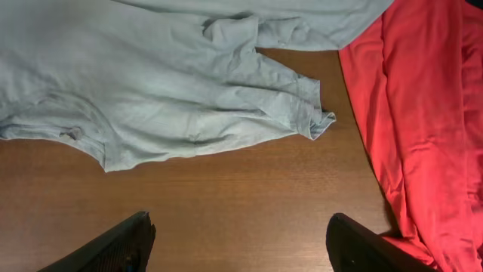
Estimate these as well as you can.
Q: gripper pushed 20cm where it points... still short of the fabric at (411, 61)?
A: Yes
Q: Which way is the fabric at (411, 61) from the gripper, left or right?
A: Right, judging by the image.
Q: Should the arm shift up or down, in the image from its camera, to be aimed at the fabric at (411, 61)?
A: It has to go up to point at the fabric at (411, 61).
